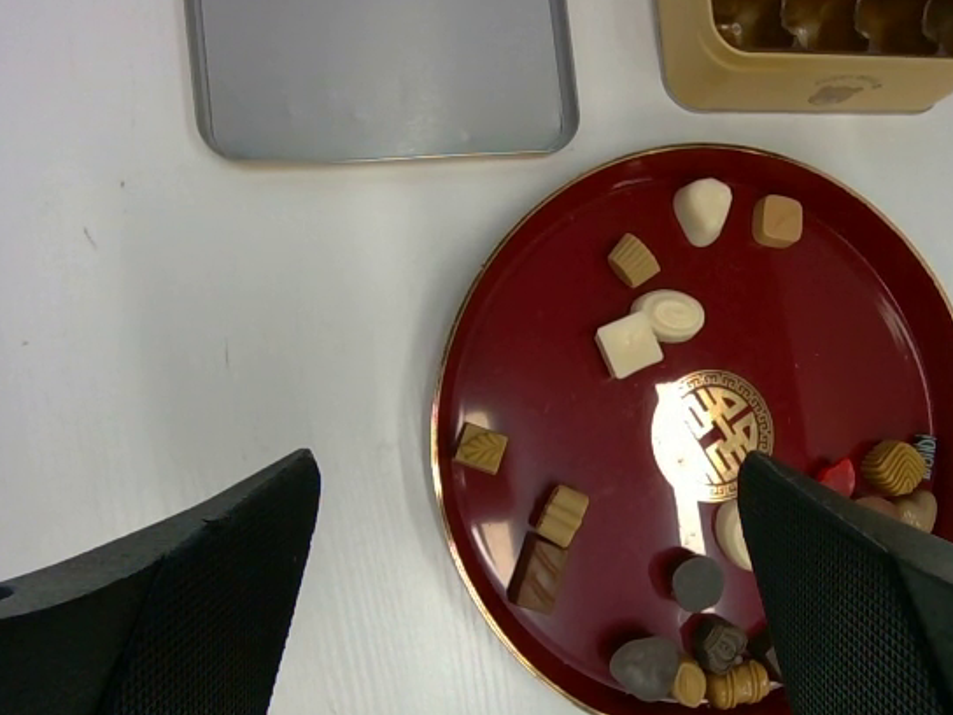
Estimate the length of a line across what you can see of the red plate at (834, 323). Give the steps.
Physical size ~ 29.7 cm
Edge pixels: (499, 636), (893, 226)
Size in pixels = sqrt((893 - 499)**2 + (636 - 226)**2) = 569 px
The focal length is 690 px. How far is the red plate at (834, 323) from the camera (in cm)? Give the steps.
Depth = focal length * physical size / size in pixels = 690 * 29.7 / 569 = 36.0 cm
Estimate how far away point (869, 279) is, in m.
0.39
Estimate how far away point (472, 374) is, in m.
0.34
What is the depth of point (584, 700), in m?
0.32
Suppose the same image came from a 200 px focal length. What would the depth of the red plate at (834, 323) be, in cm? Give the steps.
Depth = focal length * physical size / size in pixels = 200 * 29.7 / 569 = 10.4 cm
